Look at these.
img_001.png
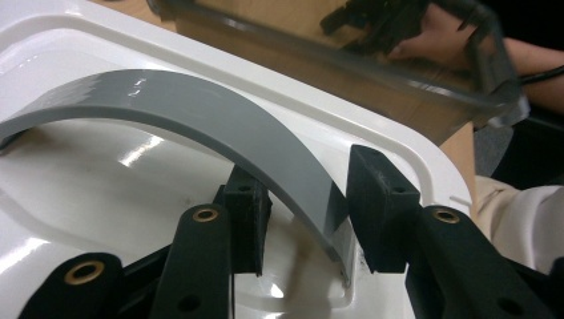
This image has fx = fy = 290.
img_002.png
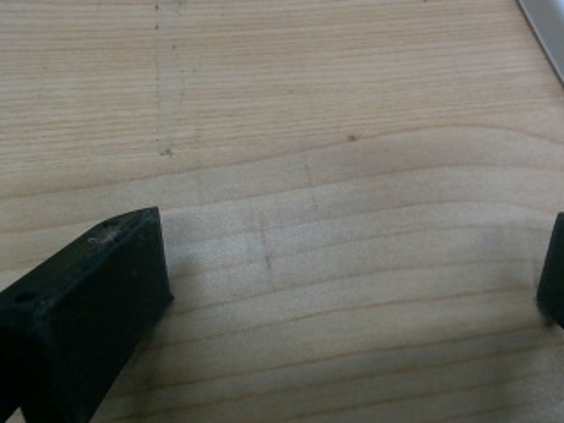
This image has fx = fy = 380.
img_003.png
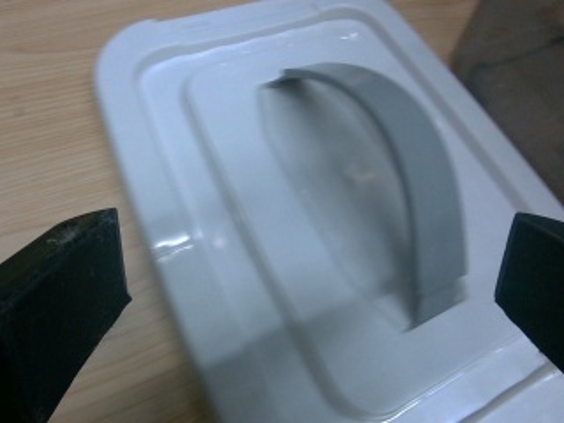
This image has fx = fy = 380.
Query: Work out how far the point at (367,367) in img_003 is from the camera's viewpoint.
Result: About 5.7 in
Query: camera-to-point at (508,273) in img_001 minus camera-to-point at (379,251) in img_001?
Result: About -1.0 in
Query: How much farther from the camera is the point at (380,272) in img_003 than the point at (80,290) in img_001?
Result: 4.4 in
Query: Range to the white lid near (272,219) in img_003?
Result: About 6.5 in
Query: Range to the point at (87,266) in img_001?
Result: About 2.1 in
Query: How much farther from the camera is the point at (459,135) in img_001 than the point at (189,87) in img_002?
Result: 8.0 in
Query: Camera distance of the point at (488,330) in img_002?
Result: About 3.5 in
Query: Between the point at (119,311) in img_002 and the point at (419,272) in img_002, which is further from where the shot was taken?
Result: The point at (419,272) in img_002
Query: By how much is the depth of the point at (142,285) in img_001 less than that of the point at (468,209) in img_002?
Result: 1.6 in
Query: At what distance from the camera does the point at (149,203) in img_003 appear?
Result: About 6.0 in
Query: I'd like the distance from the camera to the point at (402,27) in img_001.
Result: About 13.0 in
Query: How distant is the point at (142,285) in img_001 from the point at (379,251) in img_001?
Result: About 2.3 in
